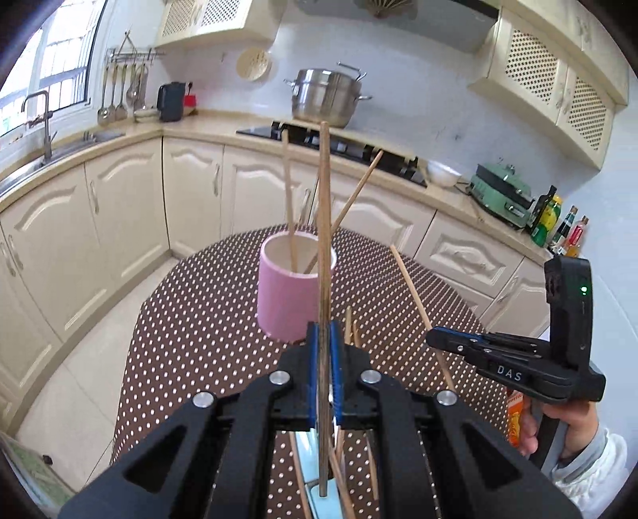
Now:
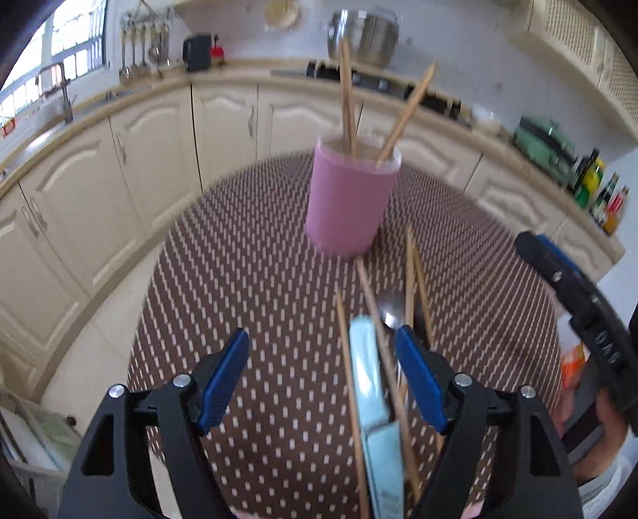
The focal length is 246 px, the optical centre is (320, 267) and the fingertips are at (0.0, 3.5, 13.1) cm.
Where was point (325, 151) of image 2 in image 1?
[267, 258]
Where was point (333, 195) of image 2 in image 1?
[273, 295]
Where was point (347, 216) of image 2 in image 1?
[287, 312]
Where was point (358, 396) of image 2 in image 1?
[301, 457]
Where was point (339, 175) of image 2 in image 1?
[279, 280]
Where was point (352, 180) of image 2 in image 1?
[290, 284]
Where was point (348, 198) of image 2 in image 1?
[286, 299]
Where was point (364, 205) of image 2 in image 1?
[300, 302]
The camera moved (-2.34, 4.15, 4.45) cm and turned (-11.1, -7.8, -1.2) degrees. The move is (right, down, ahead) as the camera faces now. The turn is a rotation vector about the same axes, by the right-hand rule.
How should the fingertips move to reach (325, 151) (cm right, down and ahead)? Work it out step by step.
Same point in image 1: (267, 258)
Lens distortion: too large to triangulate
Depth ≈ 18.9 cm
Right of the camera ≈ 0.4 cm
Down from the camera ≈ -9.6 cm
From the fingertips = (right, down, depth) - fingertips = (0.4, -9.6, 18.9) - (0.0, 3.5, 13.1) = (0.4, -13.1, 5.8) cm
Between the fingers? no
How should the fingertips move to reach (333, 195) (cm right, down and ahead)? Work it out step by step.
Same point in image 1: (273, 295)
Lens distortion: too large to triangulate
Depth ≈ 20.7 cm
Right of the camera = (x - centre x) · depth / focal length = (333 - 320) · 20.7 / 246 = 1.1 cm
Down from the camera = (y - centre y) · depth / focal length = (195 - 267) · 20.7 / 246 = -6.1 cm
From the fingertips = (right, down, depth) - fingertips = (1.1, -6.1, 20.7) - (0.0, 3.5, 13.1) = (1.1, -9.6, 7.6) cm
Between the fingers? no
